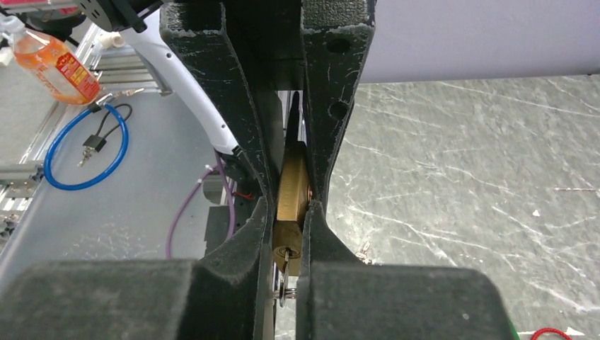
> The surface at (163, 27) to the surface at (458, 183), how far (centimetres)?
Just about 56.7 cm.
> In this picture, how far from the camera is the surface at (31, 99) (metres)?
Roughly 0.785 m.
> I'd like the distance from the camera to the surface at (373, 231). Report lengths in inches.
Somewhere near 20.6 in.
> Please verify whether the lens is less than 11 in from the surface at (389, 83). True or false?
false
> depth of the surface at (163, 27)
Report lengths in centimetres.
The depth is 9.3 cm.
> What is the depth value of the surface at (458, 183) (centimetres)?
The surface at (458, 183) sits about 55.6 cm away.
